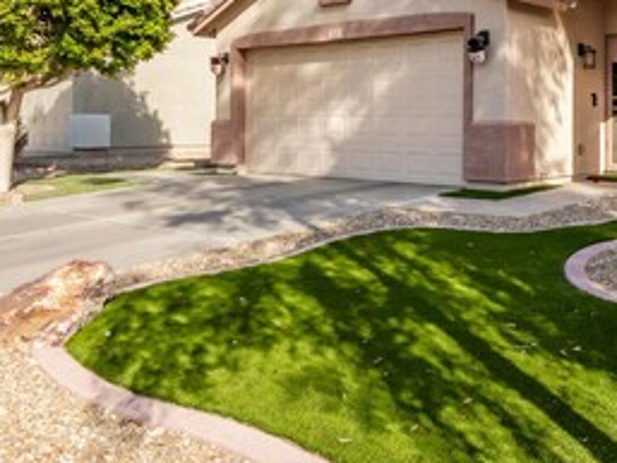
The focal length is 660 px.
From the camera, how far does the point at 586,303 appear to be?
555 centimetres

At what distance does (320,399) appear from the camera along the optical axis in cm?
442

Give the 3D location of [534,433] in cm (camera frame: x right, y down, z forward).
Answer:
(126, 112, 364)

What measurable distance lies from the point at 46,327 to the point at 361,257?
121 inches

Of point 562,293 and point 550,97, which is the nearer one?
point 562,293

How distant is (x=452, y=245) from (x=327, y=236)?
5.96 ft

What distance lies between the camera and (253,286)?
6.93 metres

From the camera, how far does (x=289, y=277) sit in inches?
282

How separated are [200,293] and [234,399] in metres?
2.36

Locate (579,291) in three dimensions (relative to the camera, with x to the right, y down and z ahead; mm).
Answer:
(2531, 591, 5885)

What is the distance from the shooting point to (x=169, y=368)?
523 cm

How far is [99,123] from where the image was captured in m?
24.4

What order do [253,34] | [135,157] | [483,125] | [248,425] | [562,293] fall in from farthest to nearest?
1. [135,157]
2. [253,34]
3. [483,125]
4. [562,293]
5. [248,425]

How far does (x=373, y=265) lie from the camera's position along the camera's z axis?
292 inches

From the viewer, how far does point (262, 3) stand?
1625 cm

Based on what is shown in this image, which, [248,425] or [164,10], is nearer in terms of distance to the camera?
[248,425]

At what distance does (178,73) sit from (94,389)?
19.7 meters

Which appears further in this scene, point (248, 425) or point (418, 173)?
point (418, 173)

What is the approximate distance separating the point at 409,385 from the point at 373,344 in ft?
2.62

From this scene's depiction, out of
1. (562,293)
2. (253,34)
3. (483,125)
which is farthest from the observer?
(253,34)

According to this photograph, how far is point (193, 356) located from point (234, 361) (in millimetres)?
344

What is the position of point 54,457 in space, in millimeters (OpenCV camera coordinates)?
(-1263, 1163, 4261)

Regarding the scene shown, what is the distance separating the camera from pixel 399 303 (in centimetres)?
609
